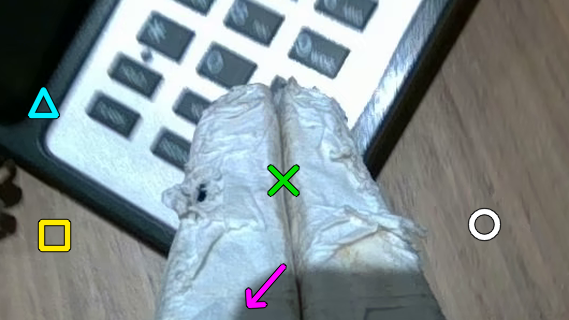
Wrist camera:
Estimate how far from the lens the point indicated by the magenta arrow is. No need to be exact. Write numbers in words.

seventy-nine millimetres

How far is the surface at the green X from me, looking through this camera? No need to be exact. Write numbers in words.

ninety-nine millimetres

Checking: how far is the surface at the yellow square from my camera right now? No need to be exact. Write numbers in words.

two hundred thirteen millimetres

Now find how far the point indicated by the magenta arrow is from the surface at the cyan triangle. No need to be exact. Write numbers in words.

one hundred thirty-three millimetres

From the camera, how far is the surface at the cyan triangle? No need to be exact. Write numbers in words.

one hundred ninety-one millimetres

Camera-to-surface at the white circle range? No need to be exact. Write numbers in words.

two hundred eleven millimetres

